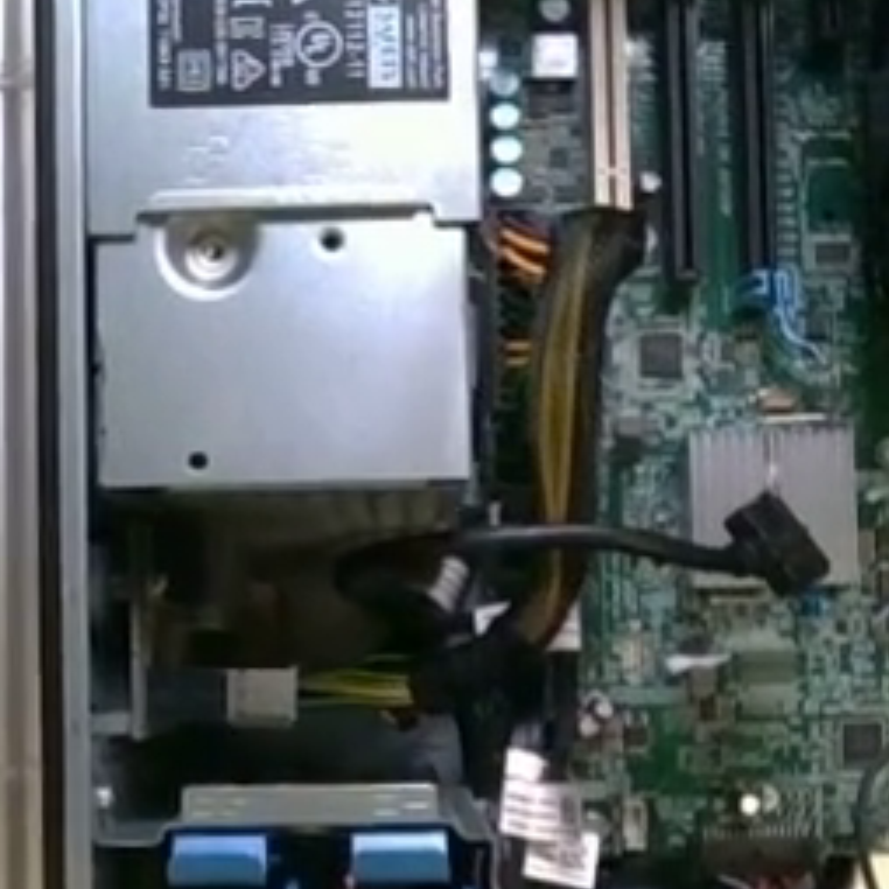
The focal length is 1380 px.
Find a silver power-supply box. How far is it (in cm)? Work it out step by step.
Pixel: (281, 85)
Endpoints: (89, 134), (477, 134)
Size in the image = 477 − 89 = 388 px
Real size ≈ 6.5 cm
Depth = focal length × real size ÷ size in the image = 1380 × 6.5 ÷ 388 = 23.1 cm
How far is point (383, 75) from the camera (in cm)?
23.0
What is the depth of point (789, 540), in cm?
31.8
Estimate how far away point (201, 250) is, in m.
0.233
